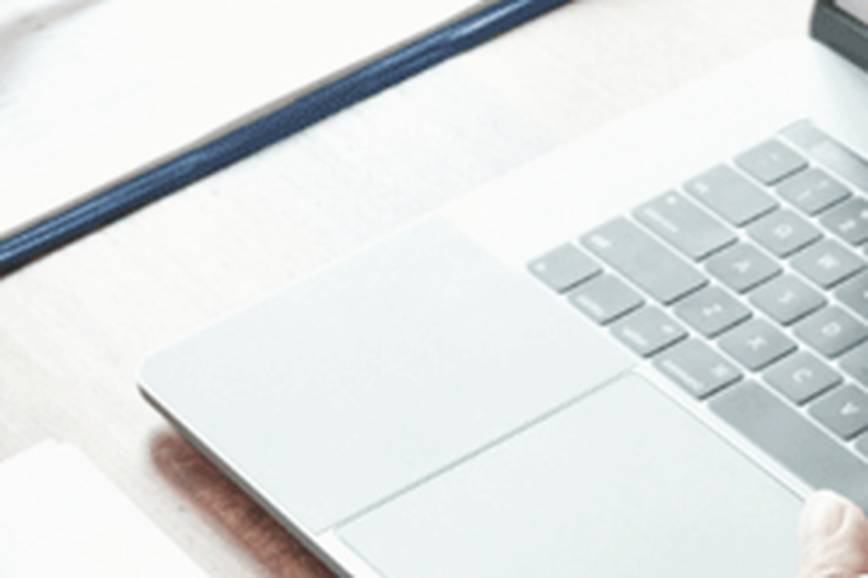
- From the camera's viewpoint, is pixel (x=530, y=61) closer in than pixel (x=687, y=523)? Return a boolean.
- false
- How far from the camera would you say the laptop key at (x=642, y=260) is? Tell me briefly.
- Looking through the camera, the laptop key at (x=642, y=260) is about 72.1 cm away.
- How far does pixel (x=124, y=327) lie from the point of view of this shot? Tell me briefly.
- Seen from the camera, pixel (x=124, y=327) lies at a depth of 74.7 cm.
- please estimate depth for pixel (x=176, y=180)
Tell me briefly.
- The distance between the lens and pixel (x=176, y=180) is 78.2 cm.
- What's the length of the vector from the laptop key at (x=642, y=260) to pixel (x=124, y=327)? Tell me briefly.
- The segment joining the laptop key at (x=642, y=260) and pixel (x=124, y=327) has a length of 13.0 cm.
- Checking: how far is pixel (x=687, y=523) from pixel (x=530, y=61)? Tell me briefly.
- In the real scene, pixel (x=687, y=523) and pixel (x=530, y=61) are separated by 17.6 cm, point to point.
